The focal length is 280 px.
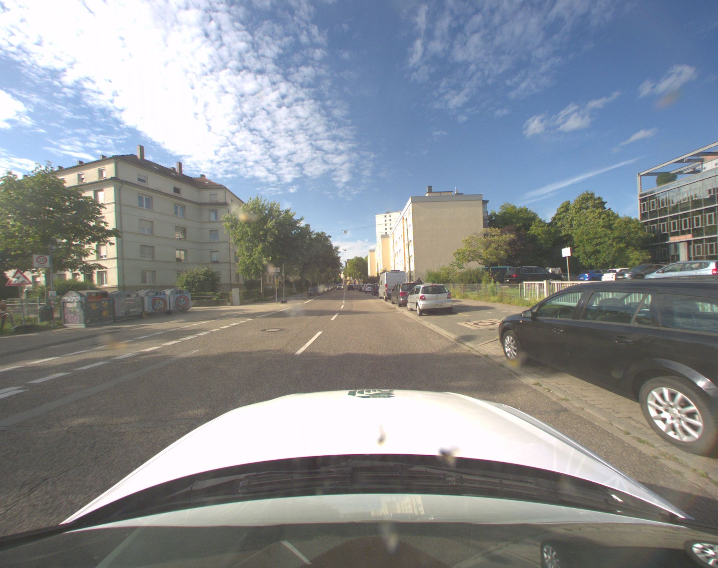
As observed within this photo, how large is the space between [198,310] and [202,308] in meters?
1.88

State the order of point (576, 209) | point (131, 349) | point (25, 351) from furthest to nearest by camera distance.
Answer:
point (576, 209) > point (25, 351) > point (131, 349)

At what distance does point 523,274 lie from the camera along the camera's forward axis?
2062 centimetres

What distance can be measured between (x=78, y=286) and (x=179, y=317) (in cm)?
2014

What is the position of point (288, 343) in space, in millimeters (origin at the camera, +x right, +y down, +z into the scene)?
(-1859, 1549, 7490)

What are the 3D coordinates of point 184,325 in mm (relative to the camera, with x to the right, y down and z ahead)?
(-7349, 1743, 12081)

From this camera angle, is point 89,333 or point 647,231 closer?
point 89,333

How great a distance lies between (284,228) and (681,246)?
54.3 metres

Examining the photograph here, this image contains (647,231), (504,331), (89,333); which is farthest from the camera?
(647,231)

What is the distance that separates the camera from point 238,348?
22.9 ft

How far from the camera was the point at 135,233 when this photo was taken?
33.2 metres

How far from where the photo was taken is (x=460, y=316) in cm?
1113

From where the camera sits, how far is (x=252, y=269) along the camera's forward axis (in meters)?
29.8

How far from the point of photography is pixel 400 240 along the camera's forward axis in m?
62.9

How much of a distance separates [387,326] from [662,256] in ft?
180

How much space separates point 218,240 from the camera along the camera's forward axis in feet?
136

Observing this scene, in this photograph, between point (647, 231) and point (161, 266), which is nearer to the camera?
point (161, 266)

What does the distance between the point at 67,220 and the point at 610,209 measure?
6413 centimetres

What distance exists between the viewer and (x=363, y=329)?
9.50 meters

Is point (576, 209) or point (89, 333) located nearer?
point (89, 333)

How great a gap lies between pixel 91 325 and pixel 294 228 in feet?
63.8

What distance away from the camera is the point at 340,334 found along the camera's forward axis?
344 inches

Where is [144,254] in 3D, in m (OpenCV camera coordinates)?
(-25.50, -3.41, 34.29)
